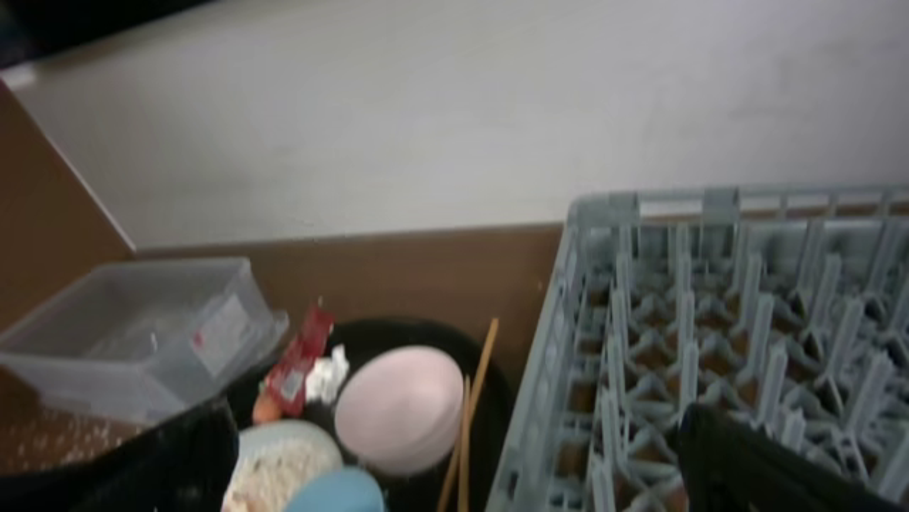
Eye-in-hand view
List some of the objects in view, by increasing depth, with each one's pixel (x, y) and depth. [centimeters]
- wooden chopstick: [456, 454], 39.1 cm
- gray plastic dish rack: [784, 310], 43.0 cm
- bowl of rice: [276, 460], 44.0 cm
- pink bowl: [399, 413], 45.5 cm
- red snack wrapper: [286, 381], 49.2 cm
- crumpled white tissue: [327, 376], 50.2 cm
- black round tray: [362, 340], 55.7 cm
- clear plastic container: [134, 342], 69.4 cm

